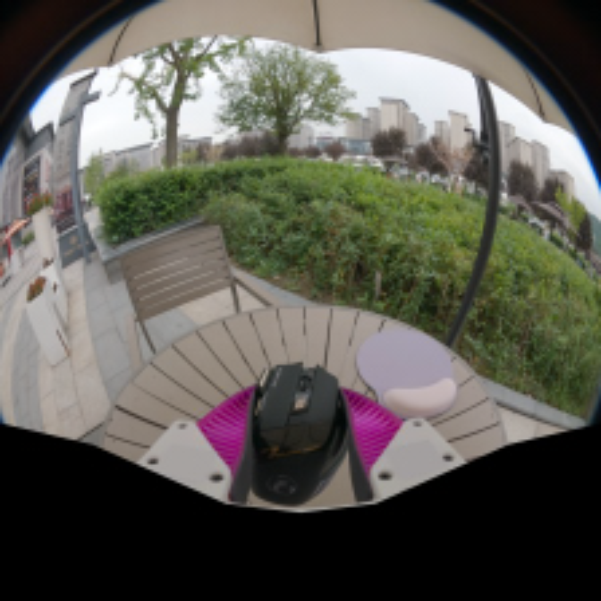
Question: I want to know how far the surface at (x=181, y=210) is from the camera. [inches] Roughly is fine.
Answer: 114 in or so.

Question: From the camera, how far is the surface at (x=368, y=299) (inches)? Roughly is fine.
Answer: The depth is 70 in.

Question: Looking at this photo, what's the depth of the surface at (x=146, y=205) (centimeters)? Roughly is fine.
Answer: The surface at (x=146, y=205) sits about 242 cm away.

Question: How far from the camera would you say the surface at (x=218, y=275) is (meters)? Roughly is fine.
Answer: The depth is 1.01 m.

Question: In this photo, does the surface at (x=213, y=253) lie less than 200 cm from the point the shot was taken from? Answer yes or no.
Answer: Yes.

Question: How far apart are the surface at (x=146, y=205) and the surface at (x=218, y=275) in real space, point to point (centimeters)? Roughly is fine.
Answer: About 248 cm, straight-line.

